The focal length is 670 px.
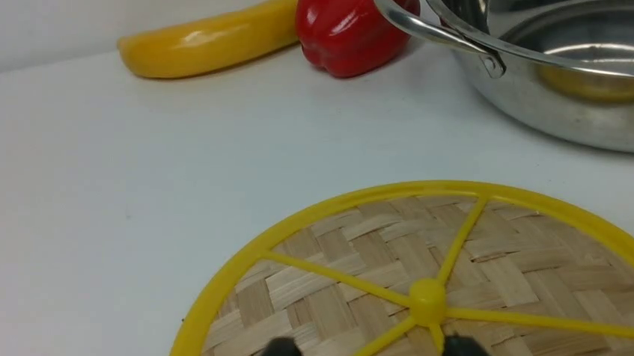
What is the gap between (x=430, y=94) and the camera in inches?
17.60

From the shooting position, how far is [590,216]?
1.059 ft

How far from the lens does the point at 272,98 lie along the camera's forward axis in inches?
18.35

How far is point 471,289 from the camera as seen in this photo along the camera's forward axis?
279 millimetres

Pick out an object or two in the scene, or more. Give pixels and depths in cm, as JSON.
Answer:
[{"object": "lid", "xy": [458, 314], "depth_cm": 26.8}]

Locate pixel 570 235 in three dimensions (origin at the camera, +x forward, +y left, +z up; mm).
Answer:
(309, -118, -27)

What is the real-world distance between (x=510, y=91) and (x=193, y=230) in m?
0.19

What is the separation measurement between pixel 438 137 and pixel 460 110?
3.2 centimetres

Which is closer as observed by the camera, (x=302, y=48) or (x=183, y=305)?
(x=183, y=305)

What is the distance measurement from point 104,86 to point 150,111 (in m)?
0.06

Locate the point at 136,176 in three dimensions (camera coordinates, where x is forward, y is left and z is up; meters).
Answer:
(0.413, 0.108, 0.001)

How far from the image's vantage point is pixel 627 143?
1.163 ft

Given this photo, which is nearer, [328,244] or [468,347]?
[468,347]

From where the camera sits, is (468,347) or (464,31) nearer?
(468,347)

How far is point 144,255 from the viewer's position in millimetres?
357

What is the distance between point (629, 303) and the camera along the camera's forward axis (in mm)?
272

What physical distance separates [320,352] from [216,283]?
77 mm

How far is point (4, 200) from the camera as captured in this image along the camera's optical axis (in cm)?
40.8
